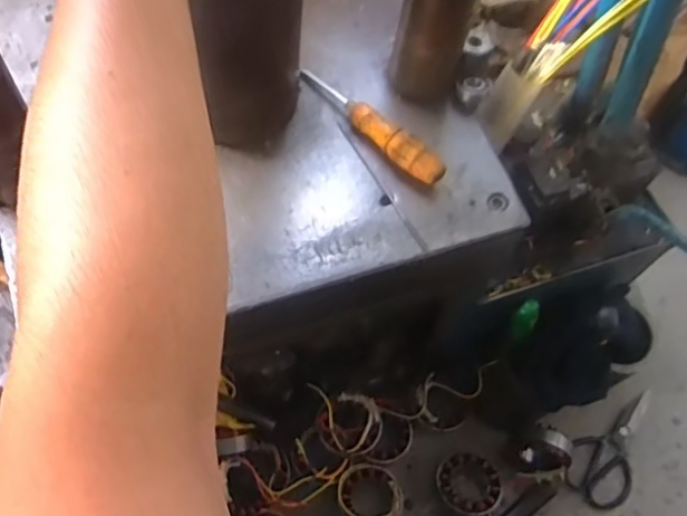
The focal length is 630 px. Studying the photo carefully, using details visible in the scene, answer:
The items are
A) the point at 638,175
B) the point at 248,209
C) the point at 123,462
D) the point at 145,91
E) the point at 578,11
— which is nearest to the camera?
the point at 123,462

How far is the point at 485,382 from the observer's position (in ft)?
2.97

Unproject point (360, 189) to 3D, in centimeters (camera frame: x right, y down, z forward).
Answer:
(1.4, -6.1, 59.4)

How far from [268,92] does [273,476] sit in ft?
1.67

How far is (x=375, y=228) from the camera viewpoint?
0.58 meters

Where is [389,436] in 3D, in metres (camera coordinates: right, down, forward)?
(0.063, 0.254, 0.882)

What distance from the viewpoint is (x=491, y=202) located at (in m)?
0.61

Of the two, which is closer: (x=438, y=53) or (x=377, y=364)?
(x=438, y=53)

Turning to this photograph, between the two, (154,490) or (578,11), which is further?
(578,11)

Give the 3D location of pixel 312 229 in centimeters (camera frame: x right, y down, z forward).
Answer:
(-2.9, -2.4, 57.0)

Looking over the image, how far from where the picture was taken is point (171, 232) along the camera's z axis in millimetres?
225

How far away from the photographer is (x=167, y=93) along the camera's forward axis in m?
0.27

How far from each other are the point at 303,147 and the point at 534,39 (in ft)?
0.88

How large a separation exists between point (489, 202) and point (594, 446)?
528 millimetres

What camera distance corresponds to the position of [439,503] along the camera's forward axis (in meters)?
0.88

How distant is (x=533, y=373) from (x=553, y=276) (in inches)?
4.85

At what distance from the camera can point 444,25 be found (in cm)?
58.6

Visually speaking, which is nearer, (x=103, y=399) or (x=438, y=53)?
(x=103, y=399)

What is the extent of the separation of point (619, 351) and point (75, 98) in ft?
2.48

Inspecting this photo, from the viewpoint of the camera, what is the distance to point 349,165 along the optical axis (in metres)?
0.60

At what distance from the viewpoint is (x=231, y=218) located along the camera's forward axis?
0.57 meters

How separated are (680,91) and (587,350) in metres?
0.58

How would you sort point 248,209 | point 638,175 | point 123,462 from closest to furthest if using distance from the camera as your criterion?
point 123,462 → point 248,209 → point 638,175
